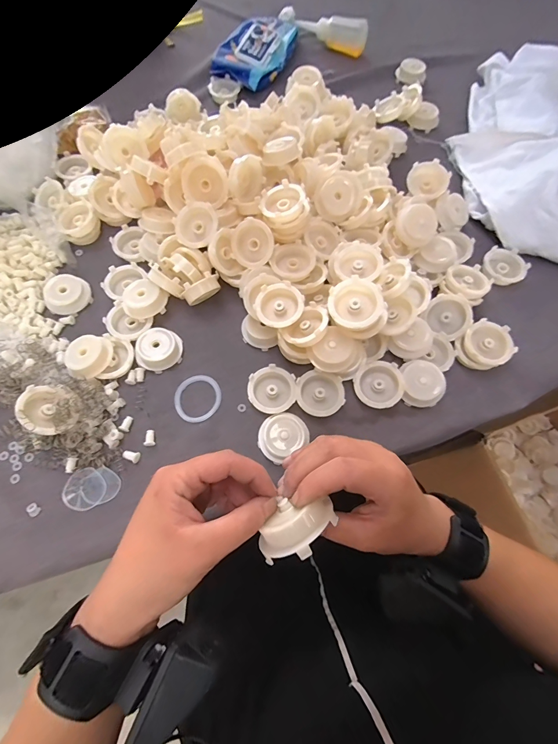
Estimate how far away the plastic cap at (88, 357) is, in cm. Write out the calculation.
Endpoints: (63, 357), (113, 357)
Actual size ≈ 5.6 cm
Size in the image = 113 − 63 = 50 px
Focal length ≈ 330 px
Depth = focal length × actual size ÷ size in the image = 330 × 5.6 ÷ 50 = 37.0 cm
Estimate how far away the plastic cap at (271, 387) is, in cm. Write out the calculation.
Endpoints: (271, 364), (271, 415)
Actual size ≈ 5.8 cm
Size in the image = 415 − 364 = 51 px
Depth = focal length × actual size ÷ size in the image = 330 × 5.8 ÷ 51 = 37.5 cm
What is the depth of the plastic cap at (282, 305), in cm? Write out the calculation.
Endpoints: (253, 306), (304, 306)
Actual size ≈ 5.9 cm
Size in the image = 304 − 253 = 51 px
Depth = focal length × actual size ÷ size in the image = 330 × 5.9 ÷ 51 = 38.2 cm
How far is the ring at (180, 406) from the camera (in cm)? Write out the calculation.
Endpoints: (197, 375), (197, 423)
Actual size ≈ 5.6 cm
Size in the image = 423 − 375 = 48 px
Depth = focal length × actual size ÷ size in the image = 330 × 5.6 ÷ 48 = 38.5 cm
